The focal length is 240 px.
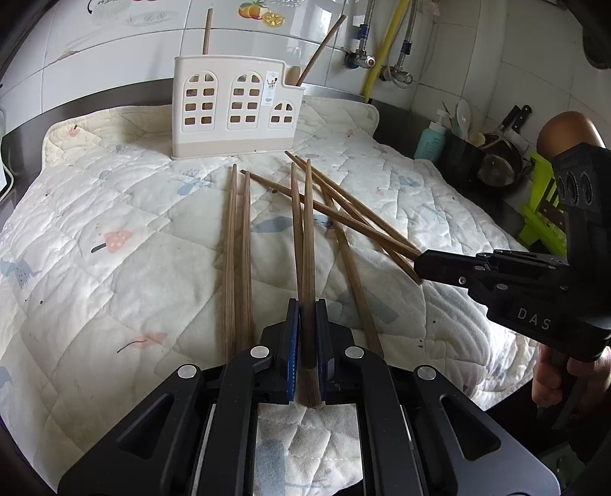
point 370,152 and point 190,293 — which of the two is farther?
point 370,152

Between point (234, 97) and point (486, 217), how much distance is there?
45.0 centimetres

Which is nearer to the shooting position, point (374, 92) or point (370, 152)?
point (370, 152)

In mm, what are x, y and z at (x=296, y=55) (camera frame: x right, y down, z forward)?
(-24, -411, 383)

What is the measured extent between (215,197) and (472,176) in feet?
1.84

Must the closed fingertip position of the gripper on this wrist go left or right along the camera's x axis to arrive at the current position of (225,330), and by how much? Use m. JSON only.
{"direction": "left", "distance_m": 0.043}

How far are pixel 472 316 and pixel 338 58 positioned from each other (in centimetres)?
57.2

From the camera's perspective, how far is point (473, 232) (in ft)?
0.88

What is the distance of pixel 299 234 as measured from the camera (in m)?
0.17

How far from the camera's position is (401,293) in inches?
6.19

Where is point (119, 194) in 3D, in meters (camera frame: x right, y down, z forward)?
(-0.196, -0.055, 0.182)

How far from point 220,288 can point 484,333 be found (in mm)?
197

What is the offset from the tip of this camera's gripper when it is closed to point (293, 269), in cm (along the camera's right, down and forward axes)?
(-1.0, -1.9, 2.8)

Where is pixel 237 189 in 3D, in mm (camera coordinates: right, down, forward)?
(-71, -57, 224)

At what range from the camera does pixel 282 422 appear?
0.08 m

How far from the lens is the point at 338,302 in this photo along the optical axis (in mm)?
144

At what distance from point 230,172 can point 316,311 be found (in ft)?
0.68

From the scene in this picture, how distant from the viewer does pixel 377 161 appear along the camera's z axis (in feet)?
1.32

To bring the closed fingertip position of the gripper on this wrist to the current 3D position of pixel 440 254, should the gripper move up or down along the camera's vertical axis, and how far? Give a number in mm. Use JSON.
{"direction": "up", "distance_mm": 30}

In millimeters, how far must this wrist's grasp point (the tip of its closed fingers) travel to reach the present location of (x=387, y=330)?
51

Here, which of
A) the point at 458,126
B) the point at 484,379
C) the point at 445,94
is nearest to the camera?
the point at 484,379

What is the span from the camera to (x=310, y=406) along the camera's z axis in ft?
0.30

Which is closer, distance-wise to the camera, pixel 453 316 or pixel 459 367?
pixel 459 367

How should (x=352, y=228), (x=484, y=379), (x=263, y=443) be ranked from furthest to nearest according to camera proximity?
(x=352, y=228), (x=484, y=379), (x=263, y=443)

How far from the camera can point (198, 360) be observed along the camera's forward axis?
0.10m

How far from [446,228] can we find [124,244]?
1.084ft

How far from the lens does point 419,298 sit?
157mm
